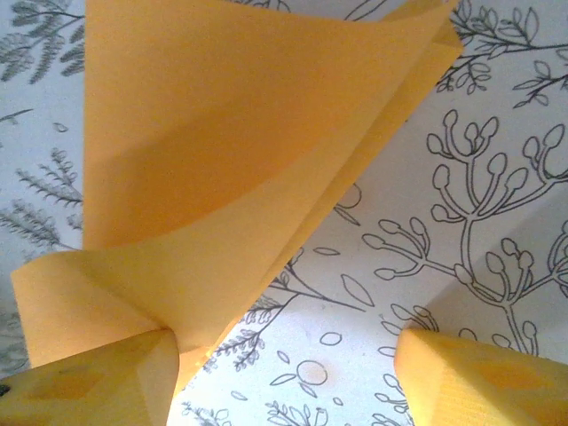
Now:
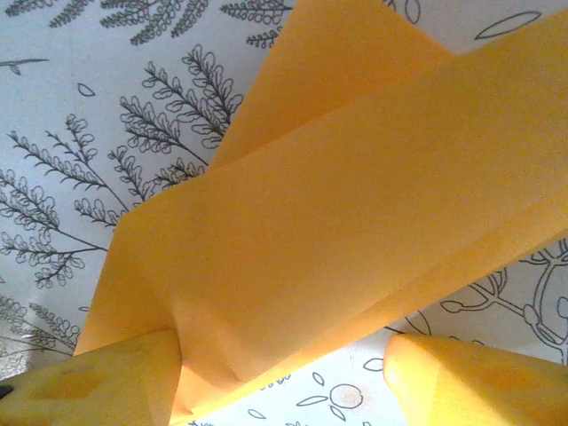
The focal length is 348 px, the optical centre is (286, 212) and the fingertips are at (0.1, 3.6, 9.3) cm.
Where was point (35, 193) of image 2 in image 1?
[40, 214]
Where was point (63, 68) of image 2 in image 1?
[43, 114]
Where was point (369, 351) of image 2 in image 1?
[322, 326]
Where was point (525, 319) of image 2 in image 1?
[459, 278]
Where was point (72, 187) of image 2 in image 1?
[64, 206]
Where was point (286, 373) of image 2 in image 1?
[254, 353]
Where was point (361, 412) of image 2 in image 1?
[329, 388]
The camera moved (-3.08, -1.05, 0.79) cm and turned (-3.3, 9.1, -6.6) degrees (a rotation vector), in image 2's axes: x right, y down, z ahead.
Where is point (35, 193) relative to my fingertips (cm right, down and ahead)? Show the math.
Same point in image 1: (40, 214)
Lens distortion: small
Without the rotation = (40, 214) rotated by (3.3, -9.1, 6.6) degrees = (-53, 157)
Parallax in x = -53 - 35 = -88 px
Pixels from centre = -53 - 286 = -339 px
Depth = (focal length * move right - pixels from centre * move ahead) / parallax = (348 * (-3.08) - (-339) * 0.79) / (-88) = (-1071.84 - (-267.81)) / (-88) = -804.03 / (-88) = 9.1 cm
Right of the camera = (x - centre x) * depth / focal length = (35 - 286) * 9.1 / 348 = -6.6 cm
Down from the camera = (y - centre y) * depth / focal length = (193 - 212) * 9.1 / 348 = -0.5 cm
Offset = (right, down, depth) - fingertips = (-6.6, -0.5, 9.1) - (0.1, 3.6, 9.3) = (-6.7, -4.1, -0.2) cm
Between the fingers? no
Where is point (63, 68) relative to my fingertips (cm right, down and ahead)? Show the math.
Same point in image 1: (43, 114)
Lens distortion: small
Without the rotation = (43, 114) rotated by (3.3, -9.1, 6.6) degrees = (-40, 41)
Parallax in x = -40 - 63 = -103 px
Pixels from centre = -40 - 286 = -326 px
Depth = (focal length * move right - pixels from centre * move ahead) / parallax = (348 * (-3.08) - (-326) * 0.79) / (-103) = (-1071.84 - (-257.54)) / (-103) = -814.3 / (-103) = 7.9 cm
Right of the camera = (x - centre x) * depth / focal length = (63 - 286) * 7.9 / 348 = -5.1 cm
Down from the camera = (y - centre y) * depth / focal length = (68 - 212) * 7.9 / 348 = -3.3 cm
Offset = (right, down, depth) - fingertips = (-5.1, -3.3, 7.9) - (0.1, 3.6, 9.3) = (-5.2, -6.9, -1.4) cm
Between the fingers? no
